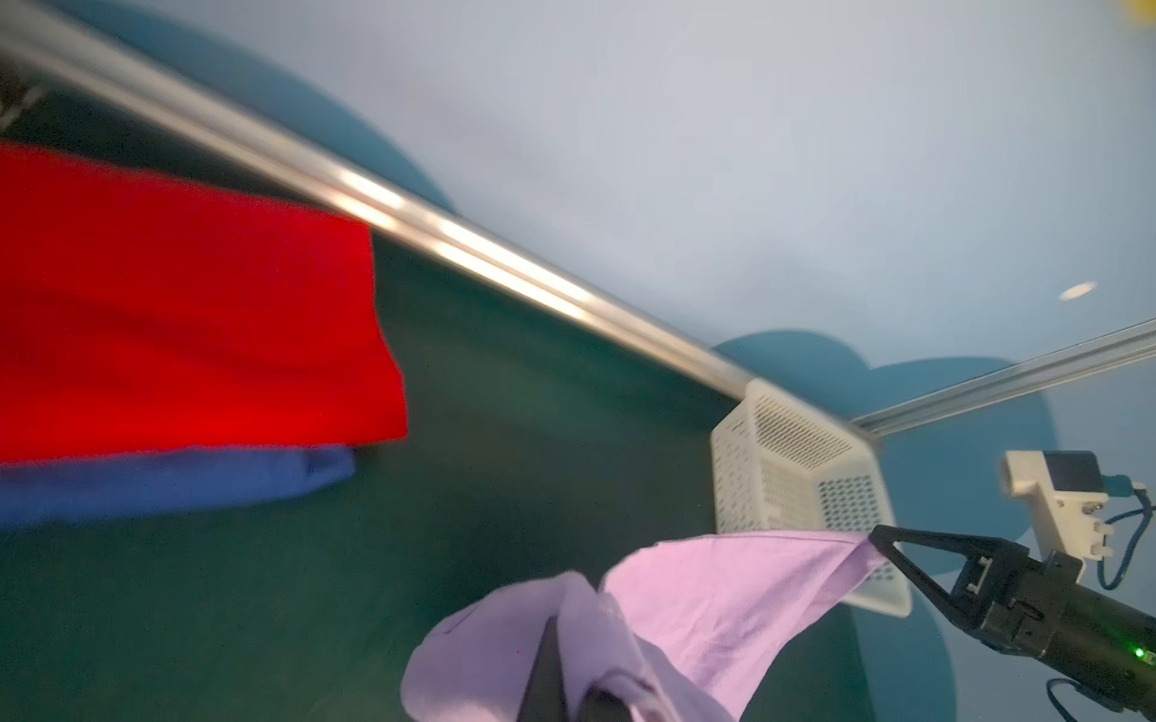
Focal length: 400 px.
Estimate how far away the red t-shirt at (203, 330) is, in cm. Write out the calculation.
Real size ≈ 17.3 cm
Opposite edges: (203, 185), (203, 447)
Size in the image = 447 - 185 = 262 px
Depth = focal length * real size / size in the image = 400 * 17.3 / 262 = 26.4 cm
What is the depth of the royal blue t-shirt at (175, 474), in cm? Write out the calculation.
Real size ≈ 3.6 cm
Opposite edges: (173, 452), (179, 511)
Size in the image = sqrt((179 - 173)^2 + (511 - 452)^2) = 59 px
Depth = focal length * real size / size in the image = 400 * 3.6 / 59 = 24.4 cm
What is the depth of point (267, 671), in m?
0.284
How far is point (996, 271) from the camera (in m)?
0.457
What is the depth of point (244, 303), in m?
0.284
